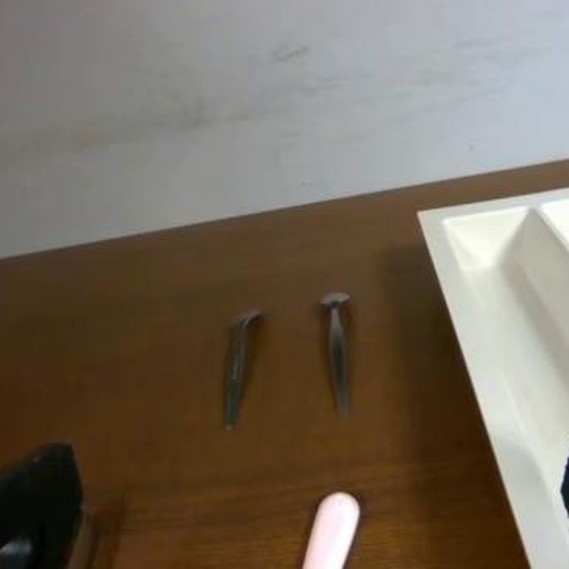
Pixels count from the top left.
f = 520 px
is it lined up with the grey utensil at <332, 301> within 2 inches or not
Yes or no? No.
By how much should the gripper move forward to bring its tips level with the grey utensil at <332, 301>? Approx. 31.1 centimetres.
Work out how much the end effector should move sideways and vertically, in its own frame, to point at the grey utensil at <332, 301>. Right by 0.5 centimetres, down by 12.9 centimetres.
